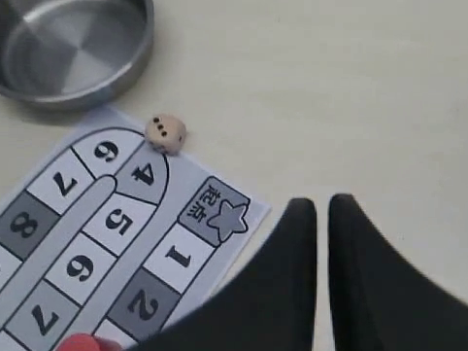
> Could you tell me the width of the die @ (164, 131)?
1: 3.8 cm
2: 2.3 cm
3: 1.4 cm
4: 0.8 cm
1
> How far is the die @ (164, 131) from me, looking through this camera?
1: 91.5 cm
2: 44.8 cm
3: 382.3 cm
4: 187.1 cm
2
